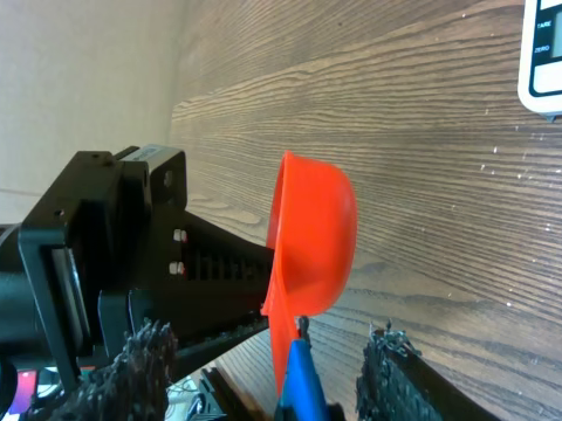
> How much distance lies between the spot at column 329, row 244 and the spot at column 557, row 228, point to point?
1: 11.9 centimeters 2: 5.6 centimeters
1
> How much distance lies between the spot at column 301, row 285 and the spot at column 542, row 309, point to point?
1: 12.6 centimeters 2: 7.3 centimeters
1
> How much distance lies between the spot at column 408, row 81 and the spot at column 98, row 306, point to point?
1: 16.3 centimeters 2: 33.7 centimeters 3: 23.4 centimeters 4: 11.3 centimeters
3
> Depth of the spot at column 402, row 276 from the viewer?
1: 13.0 centimeters 2: 25.0 centimeters
2
> What is the distance between the camera and the spot at column 408, row 81?
1: 18.1 centimeters 2: 37.5 centimeters 3: 26.1 centimeters
3
> Taking 30 centimeters as the threshold, is the spot at column 329, row 244 beyond it from the camera?
1: Yes 2: No
2
> Compared to the spot at column 301, row 285, how much farther from the lens is the spot at column 542, row 309?
1: 8.1 centimeters 2: 2.8 centimeters 3: 4.7 centimeters 4: 1.6 centimeters
3
> Could you check which is nearer to the camera, the spot at column 98, row 306 or the spot at column 557, row 228?
1: the spot at column 557, row 228 2: the spot at column 98, row 306
2
